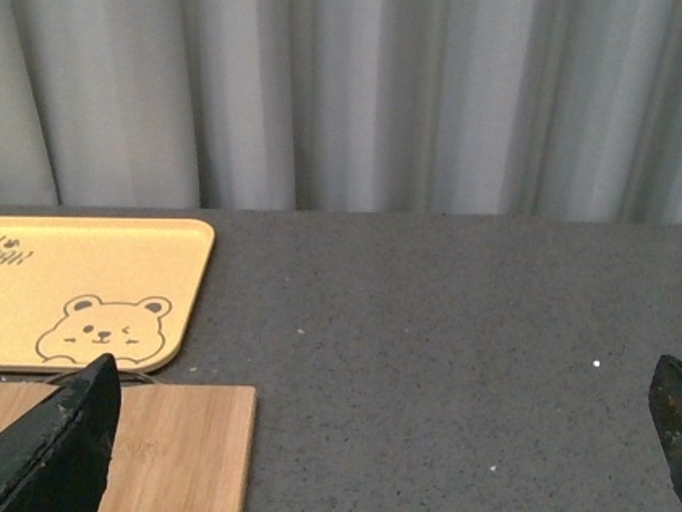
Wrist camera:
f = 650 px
I'd like the distance from the camera to the spot at (391, 123). Round it. Answer: about 28 inches
I'd like the distance from the camera to the spot at (201, 362). Round it. Answer: about 20 inches
I'd like the distance from the camera to the spot at (371, 177). Round it. Answer: about 28 inches
I'd like the distance from the camera to the spot at (537, 320). Round it. Answer: about 23 inches
I'd like the distance from the camera to the spot at (0, 5). Round it. Answer: about 24 inches
